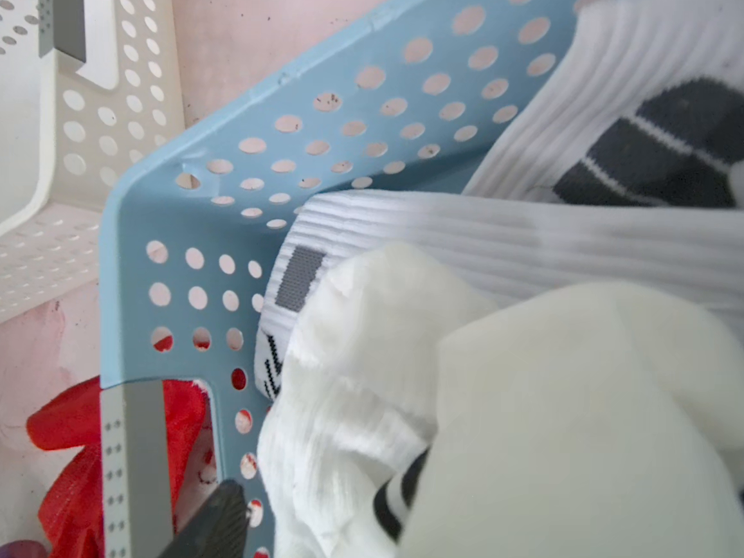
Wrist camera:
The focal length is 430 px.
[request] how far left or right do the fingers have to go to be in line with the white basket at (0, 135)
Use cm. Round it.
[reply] 31 cm left
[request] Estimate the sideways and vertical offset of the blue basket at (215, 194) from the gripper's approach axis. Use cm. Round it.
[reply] 6 cm left, 4 cm up
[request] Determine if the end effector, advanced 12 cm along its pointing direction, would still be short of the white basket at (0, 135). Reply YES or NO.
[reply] YES
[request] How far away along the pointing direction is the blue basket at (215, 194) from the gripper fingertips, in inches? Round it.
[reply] approximately 3 in
